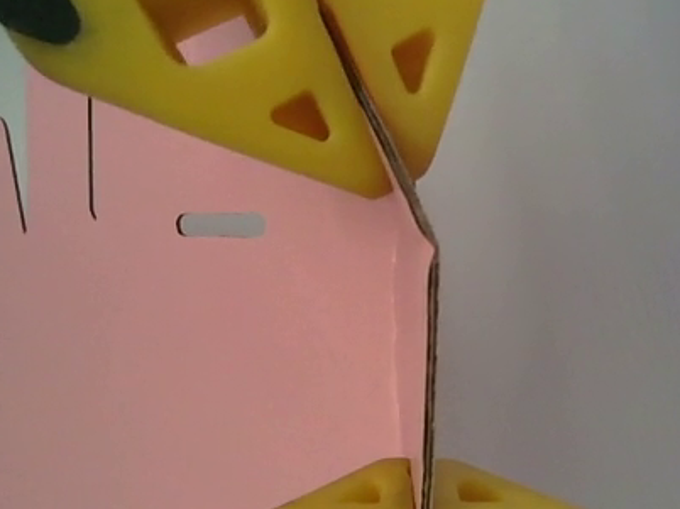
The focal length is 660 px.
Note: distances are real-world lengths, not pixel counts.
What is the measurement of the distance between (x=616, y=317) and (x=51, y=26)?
26.0 cm

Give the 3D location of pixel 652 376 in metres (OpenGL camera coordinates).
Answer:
(0.129, -0.051, -0.262)

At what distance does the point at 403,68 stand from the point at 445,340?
8.69 inches

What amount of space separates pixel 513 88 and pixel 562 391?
15.1 cm

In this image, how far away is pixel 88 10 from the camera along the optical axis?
0.209 ft

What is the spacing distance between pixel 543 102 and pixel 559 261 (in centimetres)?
8.4

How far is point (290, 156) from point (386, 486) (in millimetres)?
42

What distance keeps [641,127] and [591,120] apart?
0.024 meters

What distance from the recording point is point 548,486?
0.256 meters

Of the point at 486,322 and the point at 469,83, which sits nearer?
the point at 486,322

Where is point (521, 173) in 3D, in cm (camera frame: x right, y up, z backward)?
(8.6, 3.9, -30.6)

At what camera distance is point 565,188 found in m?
0.299

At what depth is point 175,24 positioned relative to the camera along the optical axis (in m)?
0.071

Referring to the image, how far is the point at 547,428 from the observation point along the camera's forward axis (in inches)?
10.39

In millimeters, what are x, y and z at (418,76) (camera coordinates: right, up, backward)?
(9, 20, -75)

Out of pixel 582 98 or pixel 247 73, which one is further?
pixel 582 98

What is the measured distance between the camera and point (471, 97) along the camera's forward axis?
1.068ft

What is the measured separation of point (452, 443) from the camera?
0.270m

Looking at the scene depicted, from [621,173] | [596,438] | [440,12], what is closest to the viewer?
[440,12]

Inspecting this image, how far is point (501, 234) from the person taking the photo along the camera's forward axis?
29.7cm

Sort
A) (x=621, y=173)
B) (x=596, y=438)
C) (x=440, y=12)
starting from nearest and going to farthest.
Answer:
(x=440, y=12) < (x=596, y=438) < (x=621, y=173)

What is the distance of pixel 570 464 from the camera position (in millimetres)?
257

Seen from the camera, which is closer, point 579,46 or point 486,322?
point 486,322
